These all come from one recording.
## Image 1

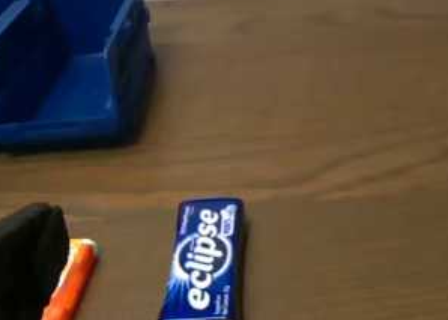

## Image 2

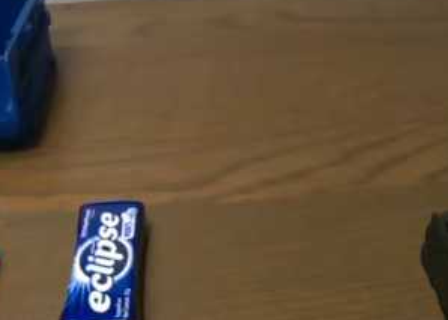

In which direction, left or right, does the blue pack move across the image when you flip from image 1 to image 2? left
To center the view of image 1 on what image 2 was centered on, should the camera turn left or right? right
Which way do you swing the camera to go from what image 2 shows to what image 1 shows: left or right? left
